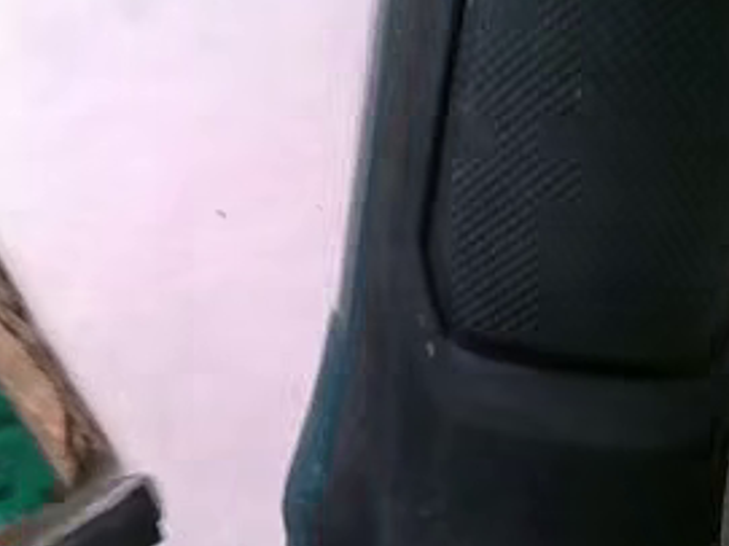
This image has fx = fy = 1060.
Please estimate how far the spot at pixel [655, 106] lies from the spot at pixel [356, 536].
a) 4.2 cm
b) 5.9 cm
=> a
How far does the spot at pixel [552, 289] lie from the point of view of this shot?
a) 8.1 cm
b) 4.3 cm
=> a
What's the depth of the spot at pixel [356, 536] in this frame?
a) 8.9 cm
b) 4.3 cm
=> a
whether the spot at pixel [655, 106] is farther from the viewer than the spot at pixel [90, 143]
a) No
b) Yes
=> a
Which one is farther, camera-wise: the spot at pixel [146, 380] or the spot at pixel [620, 447]?
a) the spot at pixel [146, 380]
b) the spot at pixel [620, 447]
=> a
How far would I have to move to get from the spot at pixel [552, 289] to the spot at pixel [90, 143] in a straight line?
a) 14.8 cm
b) 7.9 cm
=> b
How much distance separates the camera from the spot at pixel [727, 267]?
a) 3.7 cm
b) 5.5 cm
c) 8.2 cm
=> c
